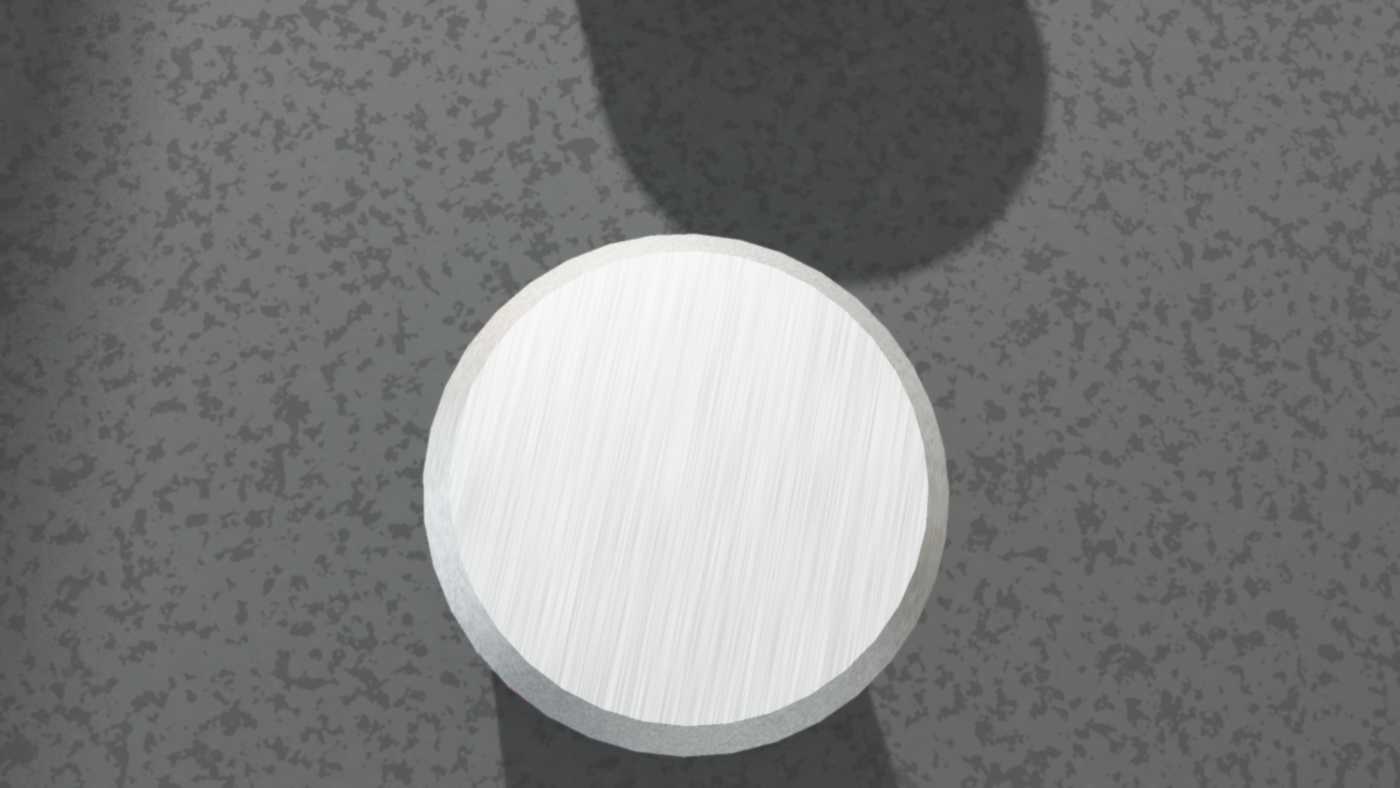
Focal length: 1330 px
The can at pixel x=685, y=495 lies at roughly 18.3 centimetres from the camera.
The distance from the camera to point x=134, y=632 comes out to 27.8 centimetres.
The direct distance between point x=847, y=589 and the can at pixel x=685, y=495 works out to 2.6 centimetres.
